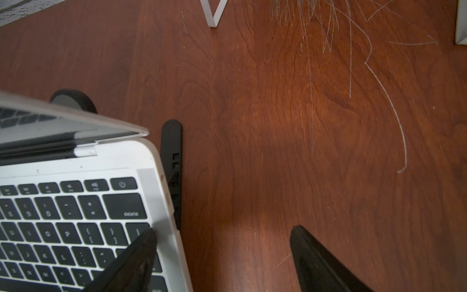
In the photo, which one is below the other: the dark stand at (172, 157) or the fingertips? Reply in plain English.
The fingertips appear below the dark stand at (172, 157) in the photo.
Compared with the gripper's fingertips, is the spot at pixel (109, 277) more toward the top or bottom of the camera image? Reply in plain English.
The spot at pixel (109, 277) is nearer the bottom of the camera image than the gripper's fingertips.
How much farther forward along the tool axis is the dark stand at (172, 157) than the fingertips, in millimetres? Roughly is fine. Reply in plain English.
120 millimetres from the fingertips.
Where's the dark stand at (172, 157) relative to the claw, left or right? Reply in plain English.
For the dark stand at (172, 157), it's left.
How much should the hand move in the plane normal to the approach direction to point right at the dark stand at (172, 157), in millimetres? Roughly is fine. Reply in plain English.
The gripper should go 70 millimetres to the left and 22 millimetres down.
